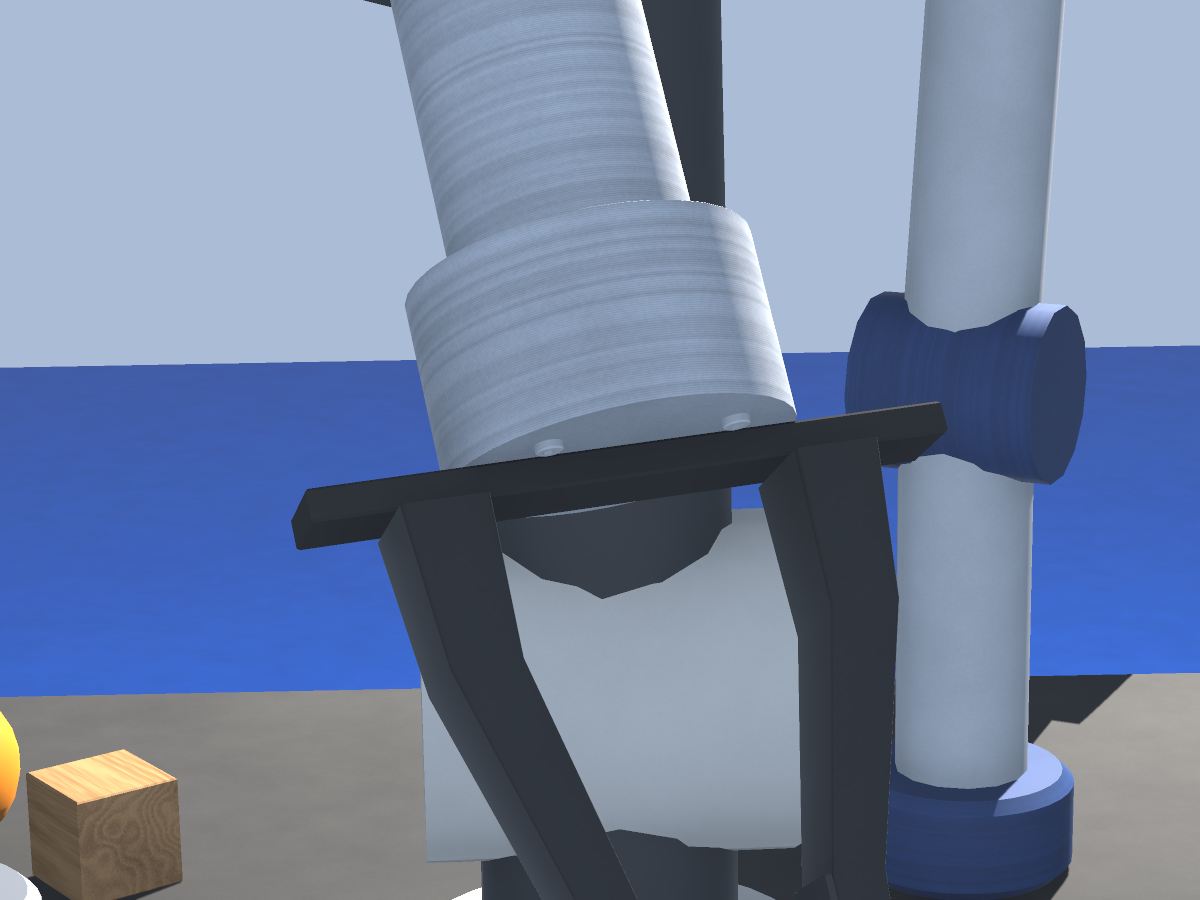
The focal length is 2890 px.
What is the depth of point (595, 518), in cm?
78.2
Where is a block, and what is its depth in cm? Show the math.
Pixel: (104, 827)
Opposite edges: (30, 830), (179, 820)
Span in pixels = √((179 - 30)² + (830 - 820)²) = 149 px
True span ≈ 5.2 cm
Depth = focal length · true span / span in pixels = 2890 · 5.2 / 149 = 100.9 cm
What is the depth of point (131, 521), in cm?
436.4
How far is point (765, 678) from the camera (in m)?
0.78
